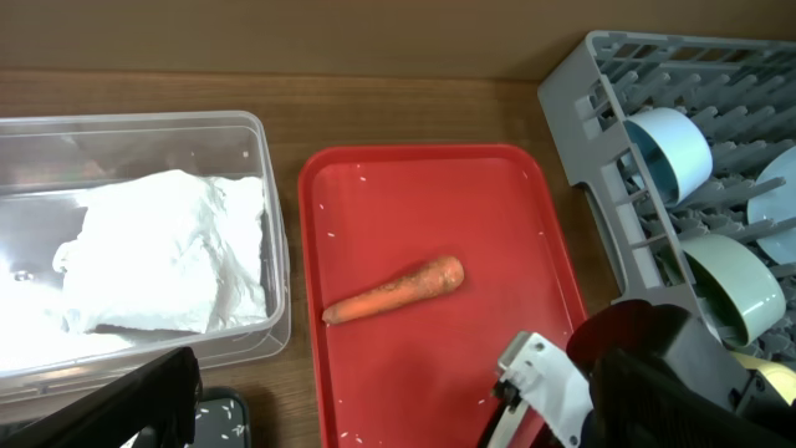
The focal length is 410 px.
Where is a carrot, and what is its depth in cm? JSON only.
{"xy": [438, 278], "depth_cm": 39.7}
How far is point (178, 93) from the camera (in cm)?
45.0
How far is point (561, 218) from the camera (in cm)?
50.5
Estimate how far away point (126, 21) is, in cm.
38.8
